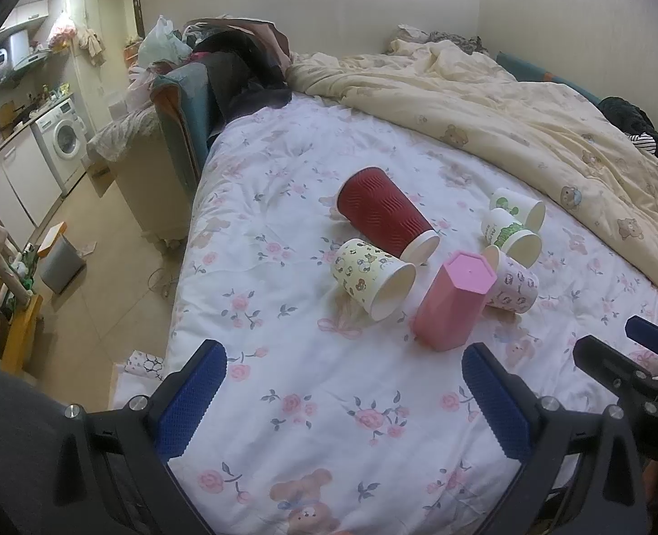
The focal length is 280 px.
The yellow patterned paper cup @ (x=371, y=279) and the pink hexagonal cup @ (x=453, y=302) differ in depth, and the closer of them is the pink hexagonal cup.
Comparing the red ribbed cup @ (x=385, y=211) with the pink-print paper cup @ (x=514, y=286), the nearer to the camera is the pink-print paper cup.
In camera coordinates, the surface at (x=339, y=78) has a depth of 71.8 centimetres.
Between the cream quilt @ (x=523, y=109) and the floral bedsheet @ (x=342, y=403), the one lying at greater depth is the cream quilt.
The depth of the surface at (x=496, y=147) is 46.5 centimetres.
The estimated distance from the surface at (x=339, y=78) to the cream quilt @ (x=523, y=109) is 59.9 centimetres.
Of the surface at (x=199, y=436) and the surface at (x=244, y=166), the one farther from the camera is the surface at (x=244, y=166).
Between the surface at (x=336, y=78) and the surface at (x=580, y=317), the object deeper in the scene is the surface at (x=336, y=78).
